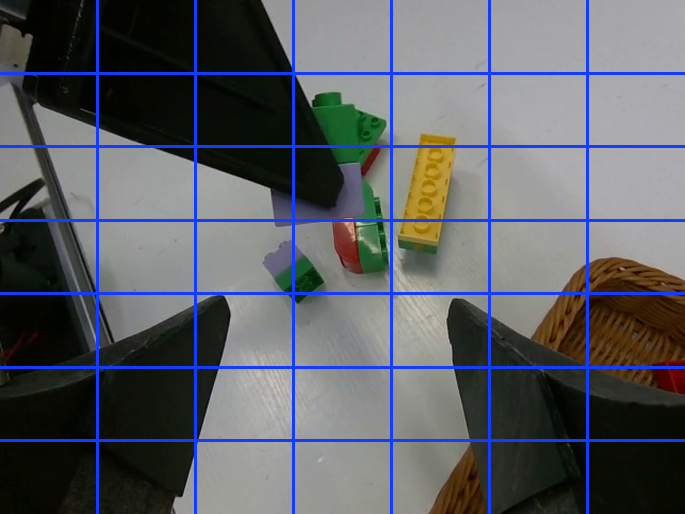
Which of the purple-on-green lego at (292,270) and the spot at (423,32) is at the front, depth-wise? The purple-on-green lego at (292,270).
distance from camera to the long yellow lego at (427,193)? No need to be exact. 34 cm.
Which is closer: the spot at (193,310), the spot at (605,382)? The spot at (605,382).
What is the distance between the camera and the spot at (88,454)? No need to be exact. 7 cm.
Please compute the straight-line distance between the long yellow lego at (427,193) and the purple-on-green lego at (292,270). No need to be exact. 12 cm.
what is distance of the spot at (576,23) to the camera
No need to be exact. 43 cm.
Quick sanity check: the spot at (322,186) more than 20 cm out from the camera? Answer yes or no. No.
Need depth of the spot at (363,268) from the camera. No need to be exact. 36 cm.
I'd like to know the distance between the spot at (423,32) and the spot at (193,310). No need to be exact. 44 cm.
